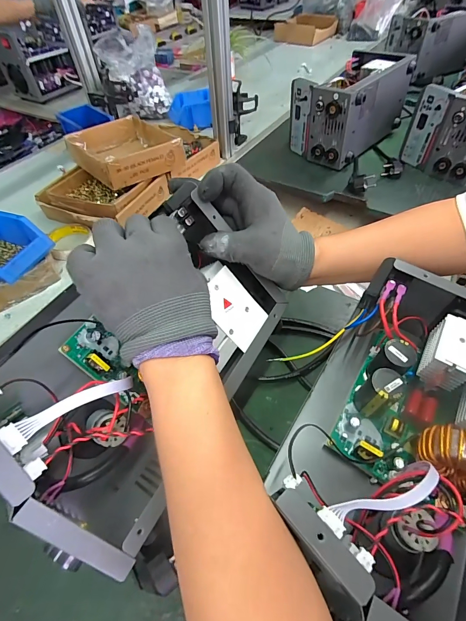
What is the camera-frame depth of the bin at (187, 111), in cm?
93.7
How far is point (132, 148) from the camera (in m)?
0.67
